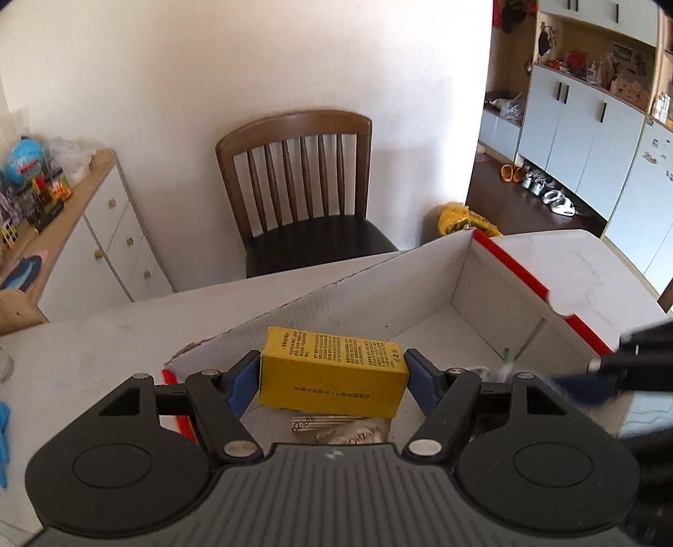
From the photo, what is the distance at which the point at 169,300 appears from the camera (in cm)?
36.1

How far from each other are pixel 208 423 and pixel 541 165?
8.647 ft

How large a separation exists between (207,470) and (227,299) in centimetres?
32.4

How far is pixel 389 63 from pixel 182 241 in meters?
0.92

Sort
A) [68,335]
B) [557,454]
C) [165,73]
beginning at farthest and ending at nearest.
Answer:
[165,73] > [68,335] > [557,454]

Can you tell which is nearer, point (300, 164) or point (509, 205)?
point (300, 164)

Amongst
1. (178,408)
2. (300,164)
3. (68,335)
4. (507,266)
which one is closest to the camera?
(178,408)

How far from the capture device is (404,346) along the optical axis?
12.02 inches

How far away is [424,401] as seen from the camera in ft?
0.35

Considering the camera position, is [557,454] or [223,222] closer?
[557,454]

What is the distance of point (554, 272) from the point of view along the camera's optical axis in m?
0.37

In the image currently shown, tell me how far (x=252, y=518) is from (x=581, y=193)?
2454 millimetres

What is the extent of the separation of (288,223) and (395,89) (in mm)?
573

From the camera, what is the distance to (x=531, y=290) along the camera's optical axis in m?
0.22

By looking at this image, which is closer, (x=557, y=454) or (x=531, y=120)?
(x=557, y=454)

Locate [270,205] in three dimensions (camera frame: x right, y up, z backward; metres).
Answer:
(-0.198, 0.236, -0.967)

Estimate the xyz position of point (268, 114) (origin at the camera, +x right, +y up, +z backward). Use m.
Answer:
(-0.189, 0.488, -0.828)

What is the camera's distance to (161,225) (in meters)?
0.95

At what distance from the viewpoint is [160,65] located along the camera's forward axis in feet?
2.01

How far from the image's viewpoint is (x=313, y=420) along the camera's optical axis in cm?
23.3

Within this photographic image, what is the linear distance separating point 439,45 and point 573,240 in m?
0.79

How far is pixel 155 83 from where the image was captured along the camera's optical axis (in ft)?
2.12

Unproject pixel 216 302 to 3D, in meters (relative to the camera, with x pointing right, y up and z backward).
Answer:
(-0.138, -0.027, -0.356)
